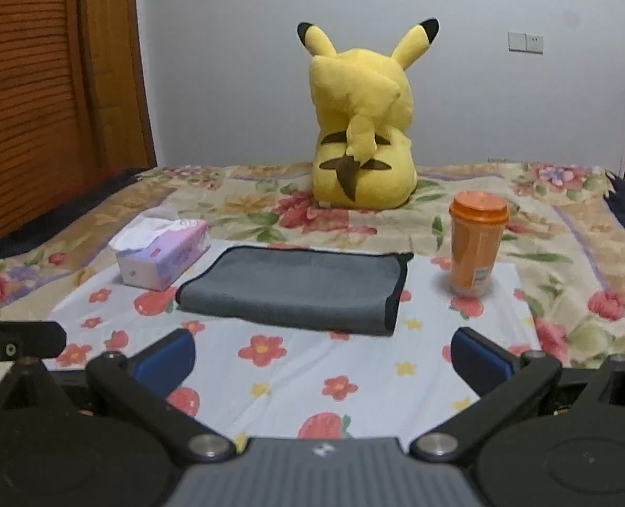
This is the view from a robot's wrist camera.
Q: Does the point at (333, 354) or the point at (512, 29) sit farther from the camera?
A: the point at (512, 29)
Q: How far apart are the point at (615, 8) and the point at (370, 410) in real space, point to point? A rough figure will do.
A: about 200 cm
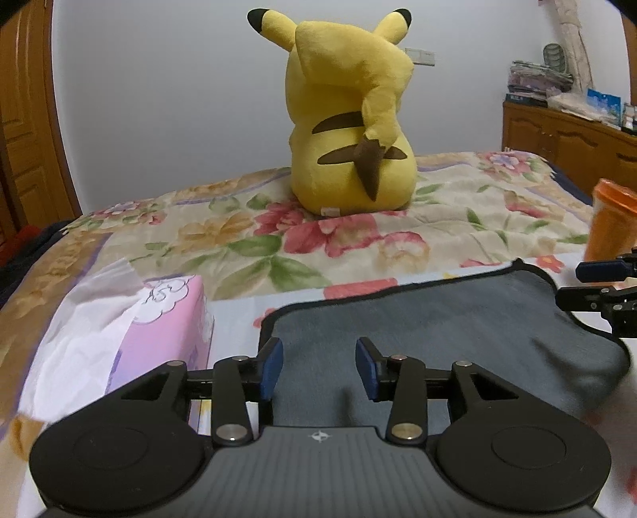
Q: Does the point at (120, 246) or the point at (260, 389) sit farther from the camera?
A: the point at (120, 246)
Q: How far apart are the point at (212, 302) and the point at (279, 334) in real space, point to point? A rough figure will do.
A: about 10 cm
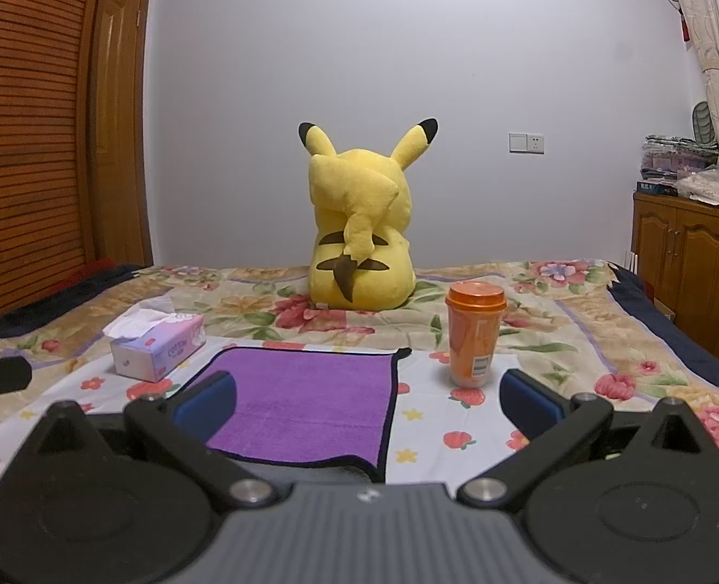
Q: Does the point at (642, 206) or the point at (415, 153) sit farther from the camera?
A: the point at (642, 206)
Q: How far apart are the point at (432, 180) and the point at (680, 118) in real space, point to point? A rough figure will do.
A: about 140 cm
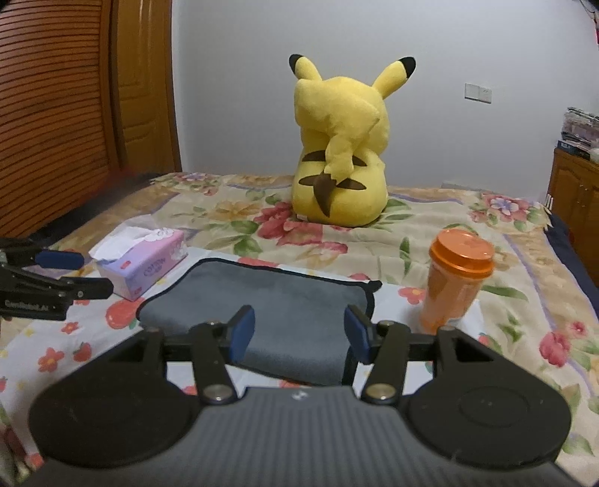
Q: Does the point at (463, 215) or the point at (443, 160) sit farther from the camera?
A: the point at (443, 160)
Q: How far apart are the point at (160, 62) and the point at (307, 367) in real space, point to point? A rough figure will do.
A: about 201 cm
